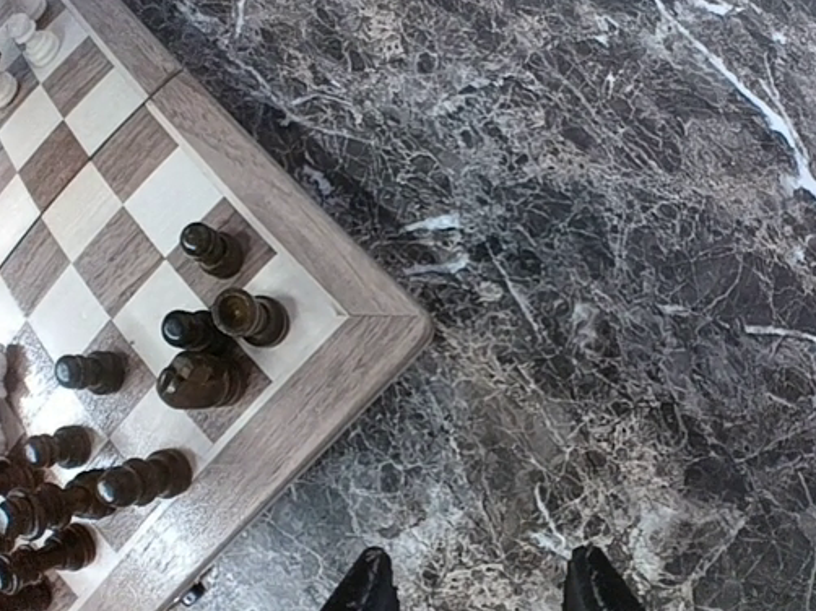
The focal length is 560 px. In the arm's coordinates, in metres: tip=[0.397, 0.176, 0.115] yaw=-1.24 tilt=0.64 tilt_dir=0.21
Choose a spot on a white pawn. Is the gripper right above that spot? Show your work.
White pawn: at (41, 44)
Going straight down, the gripper lands at: (457, 487)
Offset right in the image ≈ -0.187 m
Offset up in the image ≈ 0.174 m
Image right, in the arm's axes = (cos(yaw), sin(yaw)) = (cos(-1.24), sin(-1.24)) = (0.325, -0.946)
Image up, in the arm's axes = (-sin(yaw), cos(yaw)) = (0.946, 0.325)
Move = offset right × image right + offset up × image up = -0.187 × (0.325, -0.946) + 0.174 × (0.946, 0.325) = (0.104, 0.233) m
Goal = tip + move = (0.397, 0.176) + (0.104, 0.233) = (0.501, 0.409) m
Length of the move = √(0.104² + 0.233²) = 0.255 m
Lined up (within 0.02 m)? 0.255 ≥ 0.02, so no
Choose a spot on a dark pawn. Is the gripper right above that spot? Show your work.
Dark pawn: at (210, 247)
Going straight down, the gripper lands at: (457, 487)
Offset right in the image ≈ -0.077 m
Offset up in the image ≈ 0.076 m
Image right, in the arm's axes = (cos(yaw), sin(yaw)) = (cos(-1.24), sin(-1.24)) = (0.325, -0.946)
Image up, in the arm's axes = (-sin(yaw), cos(yaw)) = (0.946, 0.325)
Move = offset right × image right + offset up × image up = -0.077 × (0.325, -0.946) + 0.076 × (0.946, 0.325) = (0.047, 0.098) m
Goal = tip + move = (0.397, 0.176) + (0.047, 0.098) = (0.444, 0.274) m
Length of the move = √(0.047² + 0.098²) = 0.109 m
Lined up (within 0.02 m)? 0.109 ≥ 0.02, so no
